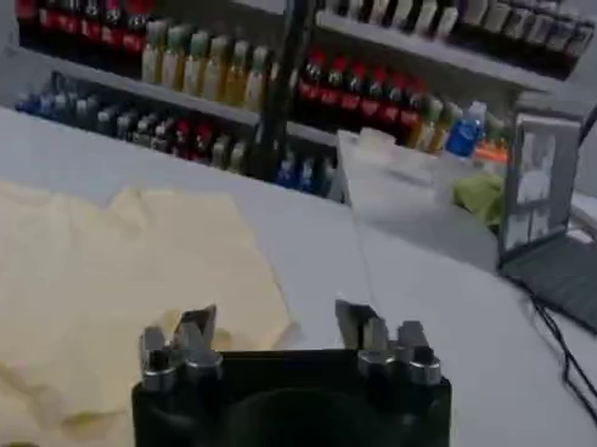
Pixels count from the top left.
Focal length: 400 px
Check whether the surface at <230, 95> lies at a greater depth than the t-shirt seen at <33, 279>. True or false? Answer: true
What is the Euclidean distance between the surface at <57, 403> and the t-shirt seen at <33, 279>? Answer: ~5 inches
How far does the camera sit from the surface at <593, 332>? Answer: ~22 inches
